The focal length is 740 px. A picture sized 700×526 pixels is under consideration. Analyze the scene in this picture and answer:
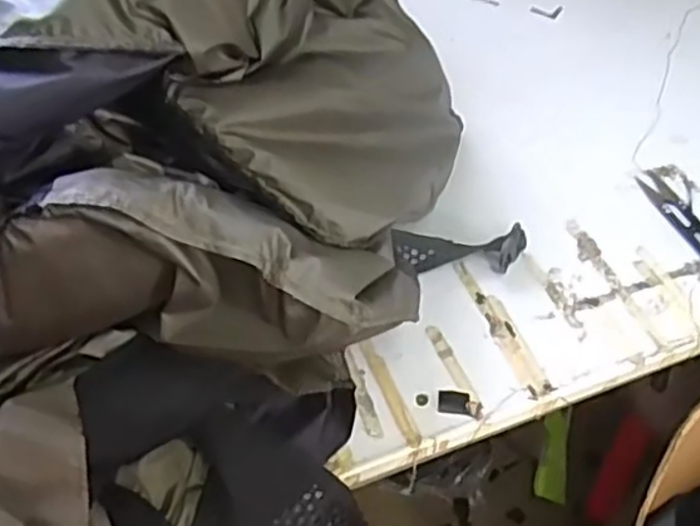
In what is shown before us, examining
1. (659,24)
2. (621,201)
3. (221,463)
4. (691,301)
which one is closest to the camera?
(221,463)

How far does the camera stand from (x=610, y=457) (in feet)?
3.433

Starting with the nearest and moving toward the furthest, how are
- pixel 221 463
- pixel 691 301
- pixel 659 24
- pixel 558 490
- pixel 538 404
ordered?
pixel 221 463
pixel 538 404
pixel 691 301
pixel 659 24
pixel 558 490

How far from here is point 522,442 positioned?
3.367 ft

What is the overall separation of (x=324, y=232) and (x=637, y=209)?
0.946 ft

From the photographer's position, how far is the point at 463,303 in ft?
1.706

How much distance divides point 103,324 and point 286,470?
13.4 centimetres

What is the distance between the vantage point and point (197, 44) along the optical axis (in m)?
0.382

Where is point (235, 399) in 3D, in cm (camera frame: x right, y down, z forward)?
(-6.8, 8.1, 44.2)

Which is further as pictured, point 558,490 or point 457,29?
point 558,490

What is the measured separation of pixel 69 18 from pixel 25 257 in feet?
0.388

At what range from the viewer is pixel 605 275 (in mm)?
538

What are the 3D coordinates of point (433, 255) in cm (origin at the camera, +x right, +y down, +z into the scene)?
(6.1, -0.6, 54.0)

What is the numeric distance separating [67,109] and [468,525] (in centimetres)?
79.7

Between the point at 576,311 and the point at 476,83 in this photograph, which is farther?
the point at 476,83

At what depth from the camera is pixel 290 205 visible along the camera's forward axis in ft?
1.354

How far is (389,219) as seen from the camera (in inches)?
17.52

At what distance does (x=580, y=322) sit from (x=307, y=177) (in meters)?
0.224

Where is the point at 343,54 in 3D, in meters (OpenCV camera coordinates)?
(-0.005, -0.137, 0.482)

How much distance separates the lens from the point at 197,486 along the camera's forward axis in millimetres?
433

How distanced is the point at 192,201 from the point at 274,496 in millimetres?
179

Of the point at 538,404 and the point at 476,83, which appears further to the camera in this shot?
the point at 476,83

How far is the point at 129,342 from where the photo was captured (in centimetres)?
44.1
